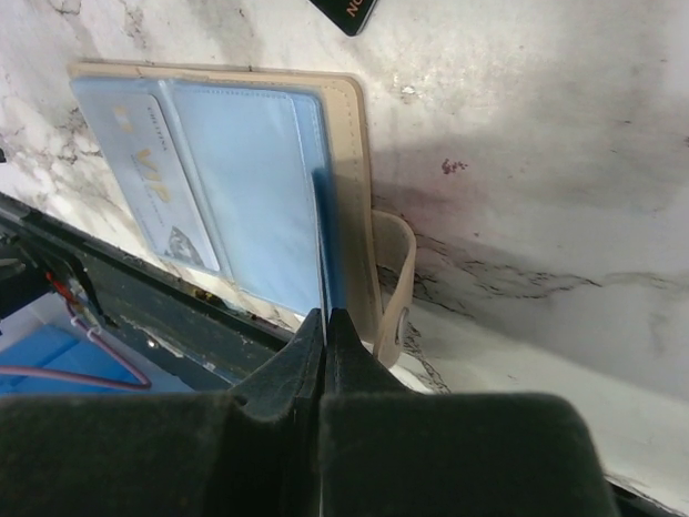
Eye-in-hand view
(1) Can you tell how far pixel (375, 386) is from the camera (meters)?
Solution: From the lens, pixel (375, 386) is about 0.08 meters away.
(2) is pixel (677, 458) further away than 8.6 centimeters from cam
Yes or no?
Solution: Yes.
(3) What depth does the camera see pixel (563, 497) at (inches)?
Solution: In camera coordinates, pixel (563, 497) has a depth of 1 inch.
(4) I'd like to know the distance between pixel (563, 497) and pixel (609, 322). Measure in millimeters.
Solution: The Euclidean distance from pixel (563, 497) to pixel (609, 322) measures 101 millimeters.
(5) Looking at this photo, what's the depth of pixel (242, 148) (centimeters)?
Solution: The camera sees pixel (242, 148) at a depth of 15 centimeters.
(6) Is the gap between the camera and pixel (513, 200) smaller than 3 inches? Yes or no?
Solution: No.
